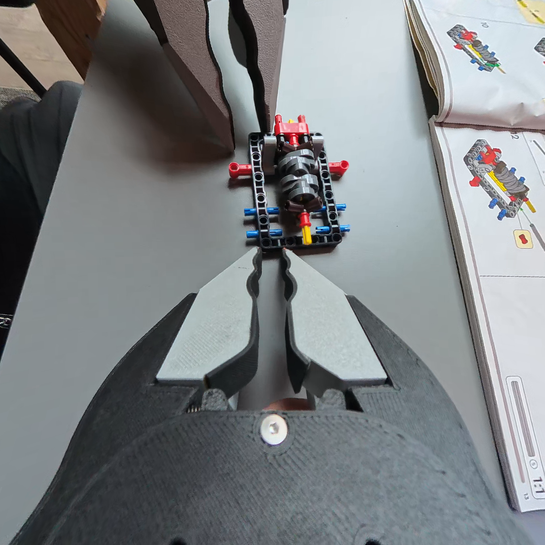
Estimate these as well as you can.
The distance separating the point at (186, 44) and the assembly near (295, 188) is roughly 9.4cm.
Comparing the point at (186, 44) with the point at (402, 433), the nearer to the camera is the point at (402, 433).
Comparing the assembly near (295, 188) with the point at (226, 279), the object at greater depth is the assembly near (295, 188).
Of the point at (153, 223) and the point at (308, 288), the camera is closer to the point at (308, 288).
A string stretched from the point at (308, 288) to the point at (226, 279) would measure 3.7cm.
